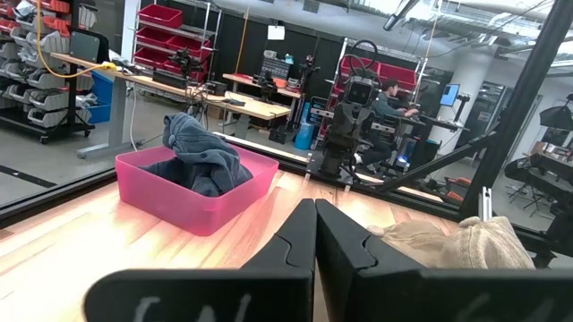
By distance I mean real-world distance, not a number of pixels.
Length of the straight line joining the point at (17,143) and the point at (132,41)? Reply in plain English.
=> About 3.29m, straight-line.
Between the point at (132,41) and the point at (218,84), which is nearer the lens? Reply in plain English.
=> The point at (218,84) sits closer.
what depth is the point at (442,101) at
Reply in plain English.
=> 3.89m or so.
